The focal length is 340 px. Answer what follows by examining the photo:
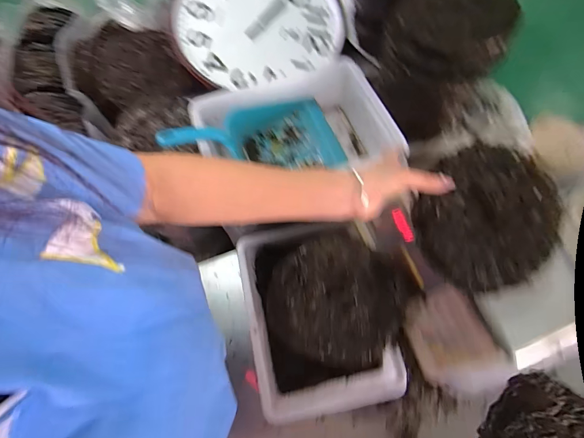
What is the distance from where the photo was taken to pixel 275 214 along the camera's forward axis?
1.349ft

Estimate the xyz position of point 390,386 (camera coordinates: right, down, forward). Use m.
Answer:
(0.192, 0.325, 0.661)

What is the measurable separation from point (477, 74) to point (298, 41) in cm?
44.0

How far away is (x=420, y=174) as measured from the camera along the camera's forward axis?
0.41 meters

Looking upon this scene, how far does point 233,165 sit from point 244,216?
0.208 feet

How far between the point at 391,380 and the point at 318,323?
24.3cm

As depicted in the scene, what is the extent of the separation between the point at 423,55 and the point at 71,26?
92.6 centimetres

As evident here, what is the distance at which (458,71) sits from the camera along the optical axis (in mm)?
589

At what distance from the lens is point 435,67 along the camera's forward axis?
59.1 centimetres

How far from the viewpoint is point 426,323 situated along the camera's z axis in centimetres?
59.4

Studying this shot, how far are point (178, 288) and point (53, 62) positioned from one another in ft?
3.04

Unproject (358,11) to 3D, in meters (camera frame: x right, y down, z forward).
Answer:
(0.149, -0.464, 0.762)

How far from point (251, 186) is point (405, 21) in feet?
1.47

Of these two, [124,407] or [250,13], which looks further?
[250,13]

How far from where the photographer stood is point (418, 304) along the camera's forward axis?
602mm

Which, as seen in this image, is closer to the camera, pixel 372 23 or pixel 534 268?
pixel 534 268

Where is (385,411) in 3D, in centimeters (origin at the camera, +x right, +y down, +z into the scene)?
(20.5, 42.3, 74.5)

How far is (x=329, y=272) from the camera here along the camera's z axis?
572mm

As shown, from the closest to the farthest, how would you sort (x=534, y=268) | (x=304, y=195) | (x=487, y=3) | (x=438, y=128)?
(x=304, y=195), (x=534, y=268), (x=487, y=3), (x=438, y=128)

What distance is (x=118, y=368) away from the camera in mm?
235

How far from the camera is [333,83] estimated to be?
30.95 inches

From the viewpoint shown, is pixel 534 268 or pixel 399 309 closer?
pixel 534 268

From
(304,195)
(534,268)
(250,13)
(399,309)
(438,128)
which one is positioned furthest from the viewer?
(250,13)
